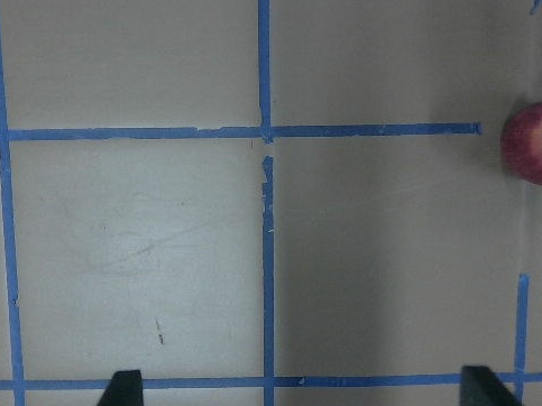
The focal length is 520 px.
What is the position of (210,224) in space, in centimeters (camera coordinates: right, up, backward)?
(-5.6, -2.0, -47.9)

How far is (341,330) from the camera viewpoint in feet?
1.630

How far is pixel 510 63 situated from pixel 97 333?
45.2 centimetres

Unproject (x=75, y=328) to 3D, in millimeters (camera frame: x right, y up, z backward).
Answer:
(-185, -118, -490)

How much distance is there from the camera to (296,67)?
461 millimetres

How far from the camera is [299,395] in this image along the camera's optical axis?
1.657 ft

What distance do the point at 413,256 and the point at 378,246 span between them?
3.4 centimetres

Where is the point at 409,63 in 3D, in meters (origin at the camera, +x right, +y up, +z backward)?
(0.122, 0.124, -0.463)

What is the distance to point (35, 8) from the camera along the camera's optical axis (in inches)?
17.61

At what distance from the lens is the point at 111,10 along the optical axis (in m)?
0.450

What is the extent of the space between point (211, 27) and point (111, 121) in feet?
0.402

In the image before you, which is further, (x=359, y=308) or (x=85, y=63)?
(x=359, y=308)

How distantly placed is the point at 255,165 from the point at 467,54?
21.2 centimetres

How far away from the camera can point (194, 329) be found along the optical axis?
0.493 metres

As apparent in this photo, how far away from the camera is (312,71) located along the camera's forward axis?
1.516 ft

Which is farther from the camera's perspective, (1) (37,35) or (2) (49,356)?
(2) (49,356)

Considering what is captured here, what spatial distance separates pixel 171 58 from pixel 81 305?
0.799 ft

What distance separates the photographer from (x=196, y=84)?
461mm

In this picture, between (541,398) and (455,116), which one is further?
(541,398)

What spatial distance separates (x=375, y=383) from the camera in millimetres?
505

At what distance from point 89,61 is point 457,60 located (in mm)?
327
